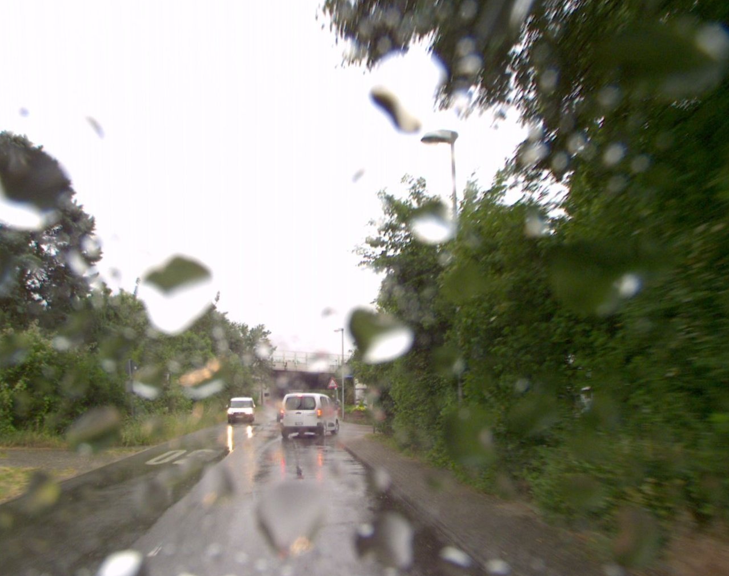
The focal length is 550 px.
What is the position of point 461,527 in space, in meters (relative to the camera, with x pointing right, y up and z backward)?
(1.02, -2.53, -5.78)

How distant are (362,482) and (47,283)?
20.9 meters

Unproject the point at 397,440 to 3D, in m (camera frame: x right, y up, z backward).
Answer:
(0.83, -3.90, -14.17)

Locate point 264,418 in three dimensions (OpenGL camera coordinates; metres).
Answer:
(-4.04, -5.08, -21.28)

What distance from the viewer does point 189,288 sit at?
57.8 m

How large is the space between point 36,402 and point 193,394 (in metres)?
17.4

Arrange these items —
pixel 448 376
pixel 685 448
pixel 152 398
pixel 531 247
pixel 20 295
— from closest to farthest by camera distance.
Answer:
1. pixel 685 448
2. pixel 531 247
3. pixel 448 376
4. pixel 20 295
5. pixel 152 398

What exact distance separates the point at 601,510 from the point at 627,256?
2.34 m

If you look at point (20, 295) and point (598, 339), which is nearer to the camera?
point (598, 339)

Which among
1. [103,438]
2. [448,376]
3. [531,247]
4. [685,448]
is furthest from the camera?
[103,438]

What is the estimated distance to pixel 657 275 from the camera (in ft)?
17.2

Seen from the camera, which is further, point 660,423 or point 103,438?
point 103,438

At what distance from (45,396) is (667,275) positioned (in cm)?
1743

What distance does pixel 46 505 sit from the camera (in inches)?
609

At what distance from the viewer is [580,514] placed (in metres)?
5.17

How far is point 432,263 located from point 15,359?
1339cm

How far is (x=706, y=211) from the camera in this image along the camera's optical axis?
5.09 metres

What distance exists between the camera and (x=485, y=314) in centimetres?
889

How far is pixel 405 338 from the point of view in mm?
13139

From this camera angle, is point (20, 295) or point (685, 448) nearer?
point (685, 448)

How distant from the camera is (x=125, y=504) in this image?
7533 millimetres

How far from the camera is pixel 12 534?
1479 centimetres

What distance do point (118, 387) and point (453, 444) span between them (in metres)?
14.4
